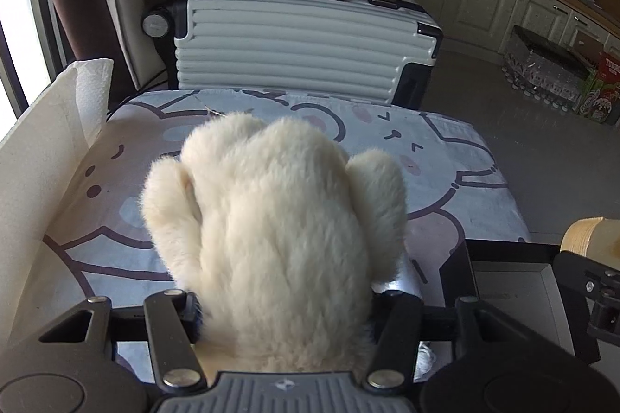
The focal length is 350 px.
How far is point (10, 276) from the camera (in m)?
0.324
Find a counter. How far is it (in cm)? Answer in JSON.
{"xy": [109, 193], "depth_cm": 46.0}
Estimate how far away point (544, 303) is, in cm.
37.9
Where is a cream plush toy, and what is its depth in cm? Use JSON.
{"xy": [276, 220], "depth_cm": 10.1}
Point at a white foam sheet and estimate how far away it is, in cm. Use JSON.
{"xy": [2, 211], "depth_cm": 30.5}
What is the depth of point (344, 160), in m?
0.127
